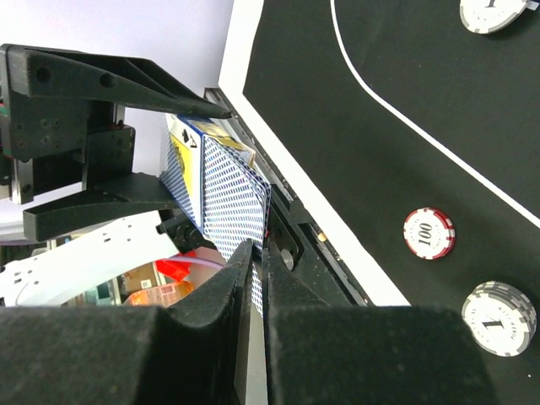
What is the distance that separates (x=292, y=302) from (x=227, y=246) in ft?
0.335

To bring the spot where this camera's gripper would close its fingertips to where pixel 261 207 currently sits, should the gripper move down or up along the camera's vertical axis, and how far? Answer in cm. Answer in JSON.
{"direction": "up", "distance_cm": 1.8}

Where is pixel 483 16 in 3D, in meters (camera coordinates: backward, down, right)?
(-0.200, -0.115, 0.129)

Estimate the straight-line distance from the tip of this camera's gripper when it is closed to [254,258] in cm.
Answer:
0.6

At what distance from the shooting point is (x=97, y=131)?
226mm

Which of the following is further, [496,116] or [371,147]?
[371,147]

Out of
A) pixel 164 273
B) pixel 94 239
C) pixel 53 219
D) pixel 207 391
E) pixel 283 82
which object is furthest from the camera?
pixel 164 273

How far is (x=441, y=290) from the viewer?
261mm

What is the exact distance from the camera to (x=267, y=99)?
45.3 centimetres

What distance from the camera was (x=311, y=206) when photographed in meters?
0.396

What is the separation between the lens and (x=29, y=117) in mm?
184

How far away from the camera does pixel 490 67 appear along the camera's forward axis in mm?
212

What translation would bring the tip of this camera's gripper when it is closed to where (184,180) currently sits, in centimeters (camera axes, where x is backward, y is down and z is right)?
(-7.2, -3.5, -5.3)

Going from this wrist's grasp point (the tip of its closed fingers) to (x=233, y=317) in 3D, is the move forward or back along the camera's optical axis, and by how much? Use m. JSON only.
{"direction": "back", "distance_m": 0.070}

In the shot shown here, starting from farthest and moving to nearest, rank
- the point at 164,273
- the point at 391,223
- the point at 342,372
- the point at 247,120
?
the point at 164,273, the point at 247,120, the point at 391,223, the point at 342,372

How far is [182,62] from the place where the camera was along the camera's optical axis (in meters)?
0.580

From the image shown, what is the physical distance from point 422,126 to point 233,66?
0.360m

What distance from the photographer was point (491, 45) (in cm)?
21.0

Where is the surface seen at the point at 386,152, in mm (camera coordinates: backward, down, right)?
(-292, -46, 101)

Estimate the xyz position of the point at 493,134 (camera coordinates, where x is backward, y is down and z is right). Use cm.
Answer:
(-21.5, -4.6, 14.5)

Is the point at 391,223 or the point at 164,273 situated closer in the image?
the point at 391,223

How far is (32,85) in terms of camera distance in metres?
0.164

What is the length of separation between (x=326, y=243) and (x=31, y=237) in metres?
0.291

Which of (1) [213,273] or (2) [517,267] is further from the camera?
(1) [213,273]

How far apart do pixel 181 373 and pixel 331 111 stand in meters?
0.331

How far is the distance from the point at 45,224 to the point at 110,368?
8.29 inches

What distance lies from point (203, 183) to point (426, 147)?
0.176 m
